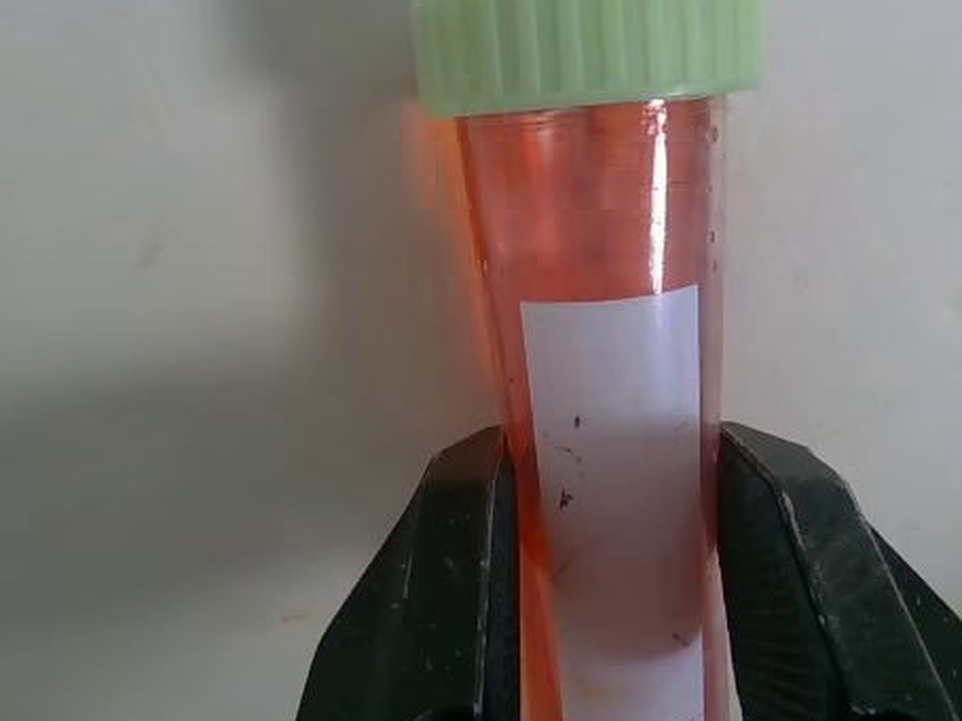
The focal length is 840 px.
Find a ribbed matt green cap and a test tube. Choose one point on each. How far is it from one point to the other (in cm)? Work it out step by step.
Ribbed matt green cap: pixel (588, 26), depth ≈ 7.0 cm
Test tube: pixel (605, 567), depth ≈ 9.0 cm
Difference across the image ≈ 5.0 cm
Depth difference = 9.0 - 7.0 = 2.0 cm
Straight-line distance = √(difference across the image² + depth difference²) = √(5.0² + 2.0²) = 5.4 cm
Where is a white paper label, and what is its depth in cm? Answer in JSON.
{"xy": [614, 504], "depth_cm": 8.7}
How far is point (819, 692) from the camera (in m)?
0.062
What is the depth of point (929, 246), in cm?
12.4
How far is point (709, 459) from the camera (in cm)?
9.3
